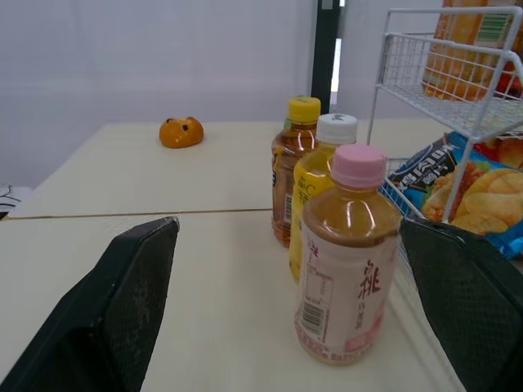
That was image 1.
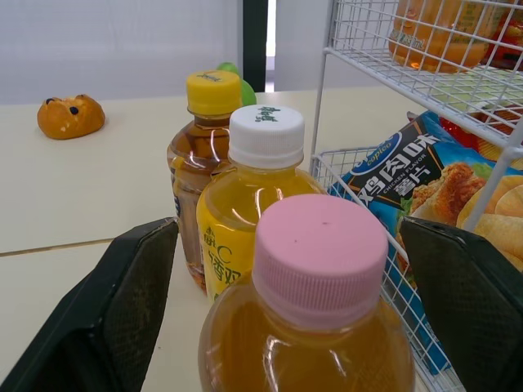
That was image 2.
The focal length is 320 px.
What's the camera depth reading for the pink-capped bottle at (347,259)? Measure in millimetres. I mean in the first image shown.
196 millimetres
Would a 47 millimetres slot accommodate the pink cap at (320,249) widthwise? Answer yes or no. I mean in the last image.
yes
